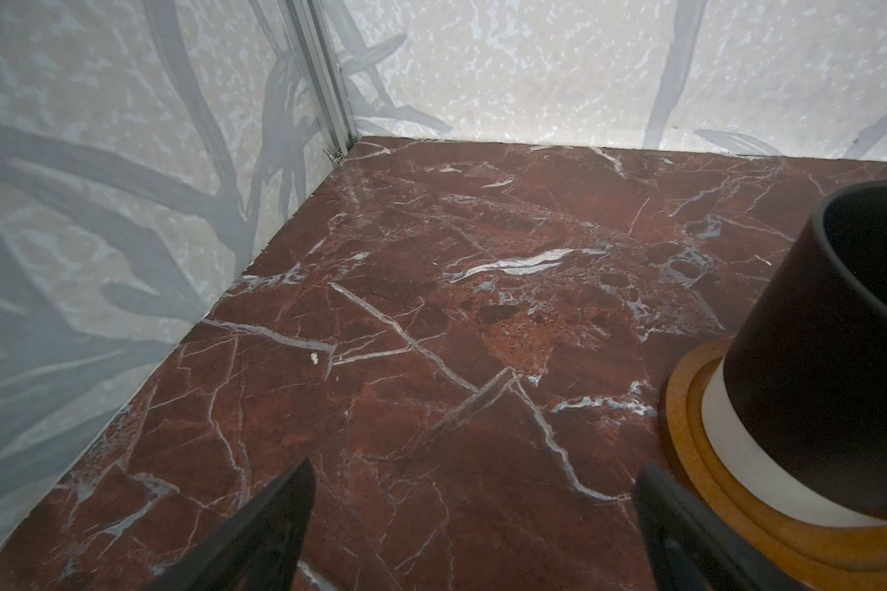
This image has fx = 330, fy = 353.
(1) to point at the black cup at column 847, row 332 how must the gripper move in left right and up down
Use millimeters. A rough figure will do. Just the number. Count right and down as positive.
Solution: (100, -39)
(2) i need the depth for the black cup at column 847, row 332
Use millimeters. A rough figure will do. Just the number.
Solution: 88
